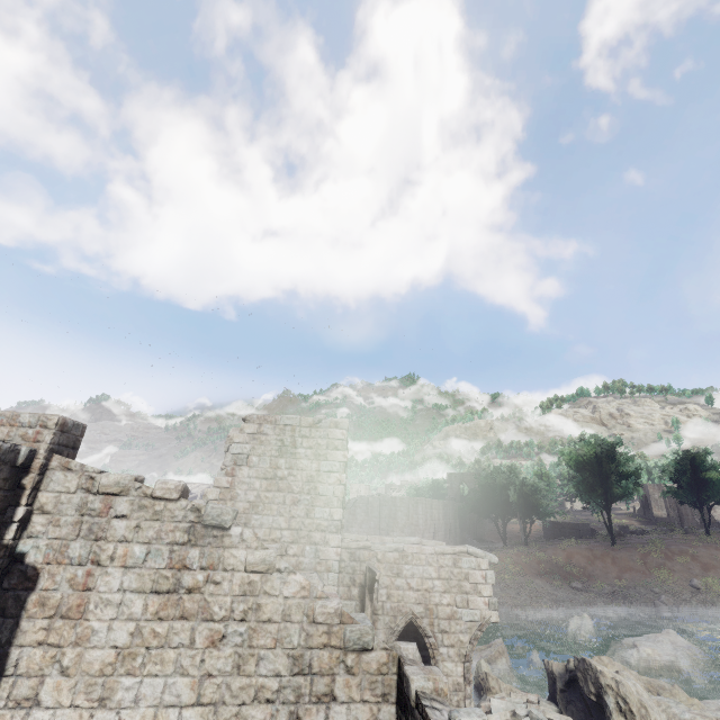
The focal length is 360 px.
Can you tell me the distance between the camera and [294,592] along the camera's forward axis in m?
8.33

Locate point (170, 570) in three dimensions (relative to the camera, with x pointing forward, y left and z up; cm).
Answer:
(802, 422, -470)

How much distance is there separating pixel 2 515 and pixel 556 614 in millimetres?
37897

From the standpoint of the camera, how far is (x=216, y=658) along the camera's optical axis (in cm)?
761

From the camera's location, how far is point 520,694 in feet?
43.5

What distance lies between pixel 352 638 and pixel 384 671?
101cm

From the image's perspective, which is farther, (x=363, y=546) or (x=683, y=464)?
(x=683, y=464)

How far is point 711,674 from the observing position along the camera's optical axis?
2083cm

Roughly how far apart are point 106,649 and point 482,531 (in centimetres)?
6489

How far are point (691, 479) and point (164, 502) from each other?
5673 cm

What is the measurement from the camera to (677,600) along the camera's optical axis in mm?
32000

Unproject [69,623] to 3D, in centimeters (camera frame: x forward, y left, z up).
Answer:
(738, 596, -541)

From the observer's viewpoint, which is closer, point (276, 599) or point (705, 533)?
point (276, 599)

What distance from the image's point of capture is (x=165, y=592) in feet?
25.8

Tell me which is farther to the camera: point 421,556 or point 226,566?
point 421,556

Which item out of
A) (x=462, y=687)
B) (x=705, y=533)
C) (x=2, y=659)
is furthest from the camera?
(x=705, y=533)

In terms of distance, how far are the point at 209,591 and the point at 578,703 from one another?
13.2 metres

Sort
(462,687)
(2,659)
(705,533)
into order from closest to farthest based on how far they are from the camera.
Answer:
(2,659) → (462,687) → (705,533)

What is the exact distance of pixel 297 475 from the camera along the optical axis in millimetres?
13734

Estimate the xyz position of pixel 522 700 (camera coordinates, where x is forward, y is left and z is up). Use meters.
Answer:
(13.12, -5.92, -12.40)

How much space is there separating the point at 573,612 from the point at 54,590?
3781cm

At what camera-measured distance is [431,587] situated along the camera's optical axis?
1350cm

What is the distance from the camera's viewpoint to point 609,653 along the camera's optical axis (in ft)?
76.5
